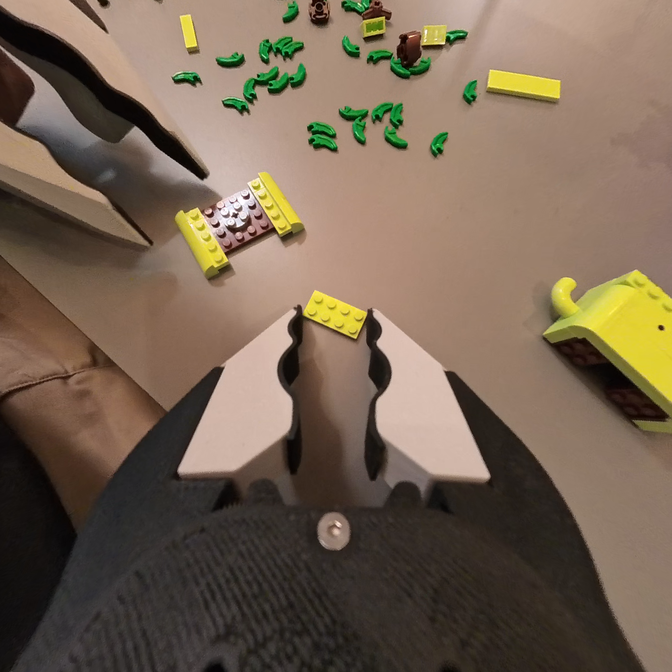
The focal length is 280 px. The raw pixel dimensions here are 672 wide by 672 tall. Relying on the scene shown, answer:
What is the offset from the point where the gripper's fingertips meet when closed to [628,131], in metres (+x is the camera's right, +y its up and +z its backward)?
(0.194, 0.121, -0.034)

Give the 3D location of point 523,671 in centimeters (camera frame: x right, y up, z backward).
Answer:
(2.4, -4.4, -3.7)

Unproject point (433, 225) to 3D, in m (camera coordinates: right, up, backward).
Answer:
(0.059, 0.067, -0.170)

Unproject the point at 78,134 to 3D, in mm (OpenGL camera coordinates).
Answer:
(-167, 130, -183)

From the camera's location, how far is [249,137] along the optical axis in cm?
18.4

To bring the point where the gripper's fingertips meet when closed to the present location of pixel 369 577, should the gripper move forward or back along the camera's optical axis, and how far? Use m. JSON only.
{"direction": "back", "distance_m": 0.108}

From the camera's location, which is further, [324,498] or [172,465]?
[324,498]

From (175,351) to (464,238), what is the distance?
6.94 inches

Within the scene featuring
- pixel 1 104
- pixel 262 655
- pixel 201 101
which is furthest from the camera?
pixel 201 101

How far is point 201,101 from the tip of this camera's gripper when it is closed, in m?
0.174

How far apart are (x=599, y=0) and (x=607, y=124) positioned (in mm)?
120

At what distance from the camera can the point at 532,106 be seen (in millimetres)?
191

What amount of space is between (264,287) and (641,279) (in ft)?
0.607

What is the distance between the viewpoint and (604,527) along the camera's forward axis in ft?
0.432

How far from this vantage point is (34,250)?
0.535ft

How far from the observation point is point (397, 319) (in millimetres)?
156

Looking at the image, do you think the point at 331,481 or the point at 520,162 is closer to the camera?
the point at 331,481

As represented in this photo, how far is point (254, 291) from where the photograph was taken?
0.523 feet

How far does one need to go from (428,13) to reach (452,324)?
0.242 meters

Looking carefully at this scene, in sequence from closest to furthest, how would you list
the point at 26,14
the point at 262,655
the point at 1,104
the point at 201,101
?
the point at 262,655
the point at 26,14
the point at 1,104
the point at 201,101

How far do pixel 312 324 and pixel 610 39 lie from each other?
0.304 m

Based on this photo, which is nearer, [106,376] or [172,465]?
[172,465]

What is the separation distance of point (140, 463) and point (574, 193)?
0.253 meters

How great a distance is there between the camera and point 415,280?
0.162 meters

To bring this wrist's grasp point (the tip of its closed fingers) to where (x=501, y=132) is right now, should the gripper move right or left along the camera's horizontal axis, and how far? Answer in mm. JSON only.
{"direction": "right", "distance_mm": 109}

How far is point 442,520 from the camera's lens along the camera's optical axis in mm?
51

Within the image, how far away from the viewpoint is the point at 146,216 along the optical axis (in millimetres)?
169
